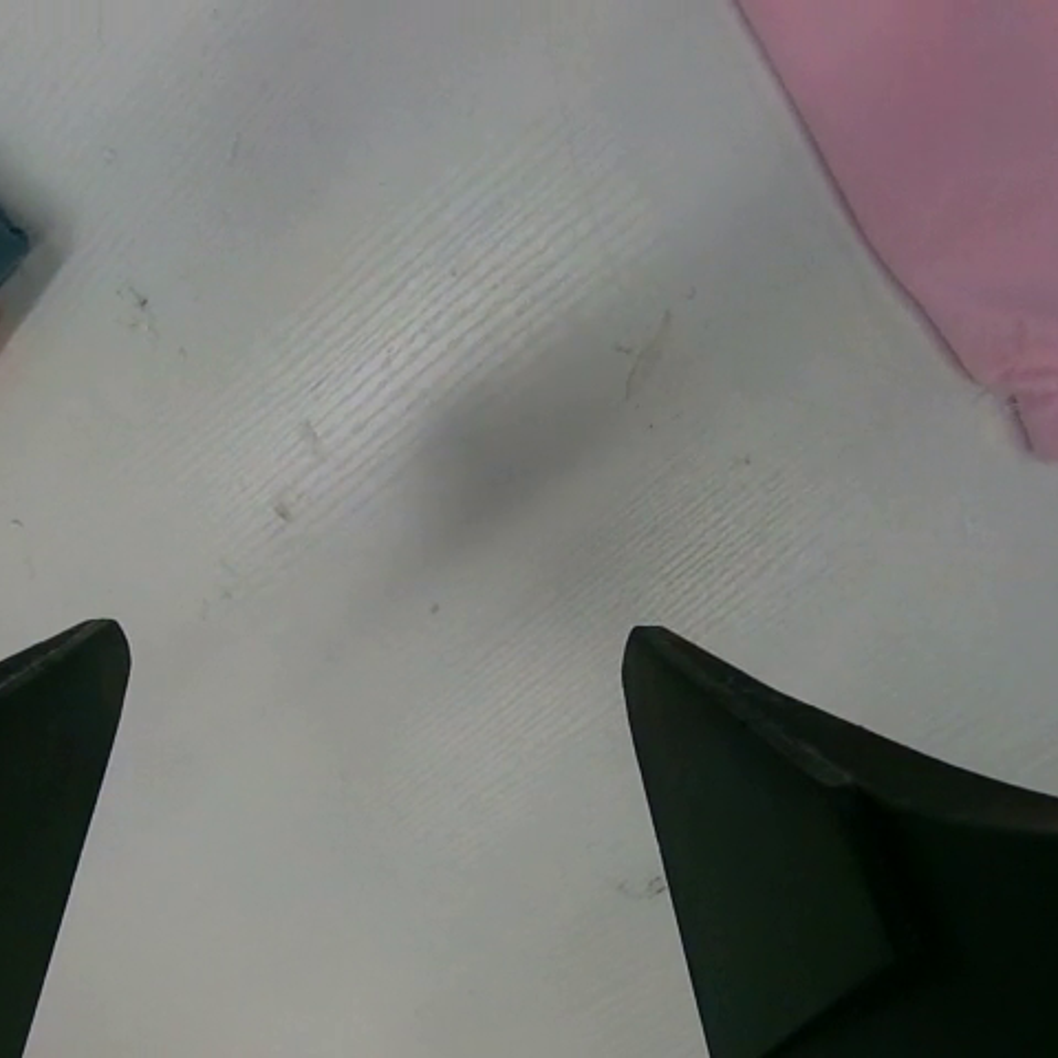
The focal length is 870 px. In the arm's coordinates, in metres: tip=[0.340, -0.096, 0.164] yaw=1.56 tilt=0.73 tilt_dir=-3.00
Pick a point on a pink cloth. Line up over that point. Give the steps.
Pink cloth: at (959, 115)
Where the gripper would land: (451, 520)
Gap right in the picture ≈ 0.144 m
Gap up in the picture ≈ 0.121 m
Picture right, in the arm's axes = (cos(yaw), sin(yaw)) = (cos(1.56), sin(1.56)) = (0.011, 1.000)
Picture up, in the arm's axes = (-sin(yaw), cos(yaw)) = (-1.000, 0.011)
Move = gap right · picture right + gap up · picture up = 0.144 · (0.011, 1.000) + 0.121 · (-1.000, 0.011) = (-0.119, 0.145) m
Target = tip + move = (0.340, -0.096) + (-0.119, 0.145) = (0.221, 0.049) m
Length of the move = √((-0.119)² + 0.145²) = 0.188 m
Lined up before moving (within 0.02 m)? 0.188 ≥ 0.02, so no
